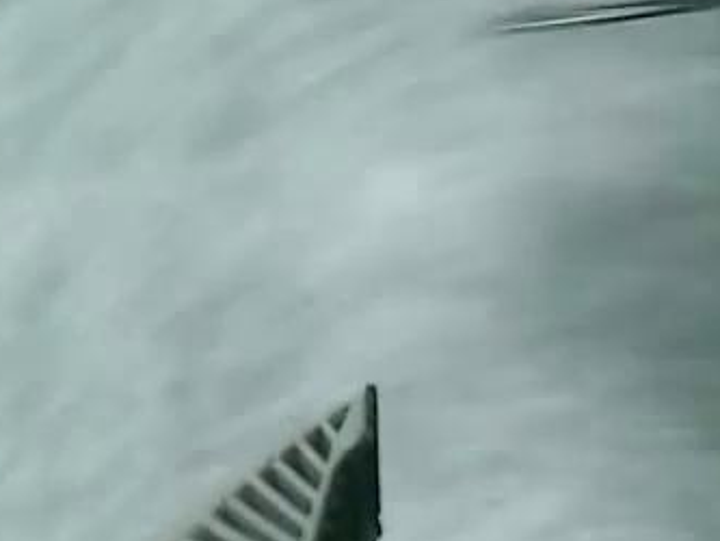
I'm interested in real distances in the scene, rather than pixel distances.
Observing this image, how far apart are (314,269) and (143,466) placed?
53mm

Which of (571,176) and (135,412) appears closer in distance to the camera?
(571,176)

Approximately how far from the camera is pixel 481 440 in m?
0.188

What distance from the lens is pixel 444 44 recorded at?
189mm

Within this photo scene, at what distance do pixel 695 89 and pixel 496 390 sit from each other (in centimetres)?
6.9

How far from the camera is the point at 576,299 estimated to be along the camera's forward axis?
18.3 centimetres

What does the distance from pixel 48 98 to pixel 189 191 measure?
0.037 m

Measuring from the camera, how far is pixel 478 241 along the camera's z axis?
0.188 m

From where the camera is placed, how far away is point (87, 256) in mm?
211

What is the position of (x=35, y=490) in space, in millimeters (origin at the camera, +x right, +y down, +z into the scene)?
(-66, 45, 213)

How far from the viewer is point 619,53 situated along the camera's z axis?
0.593 ft

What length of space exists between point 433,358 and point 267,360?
3.4 cm

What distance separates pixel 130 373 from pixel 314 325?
40 mm

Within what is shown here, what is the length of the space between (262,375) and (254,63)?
63 millimetres

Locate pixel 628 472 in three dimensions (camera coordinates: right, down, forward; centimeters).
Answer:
(5.0, 3.8, 18.0)

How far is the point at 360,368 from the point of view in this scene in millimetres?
194

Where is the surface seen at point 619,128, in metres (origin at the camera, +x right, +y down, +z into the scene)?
(0.049, -0.027, 0.181)

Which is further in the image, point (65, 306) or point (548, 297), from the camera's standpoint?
point (65, 306)

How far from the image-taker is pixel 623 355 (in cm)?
18.0

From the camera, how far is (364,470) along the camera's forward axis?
118 millimetres

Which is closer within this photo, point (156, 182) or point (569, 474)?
point (569, 474)
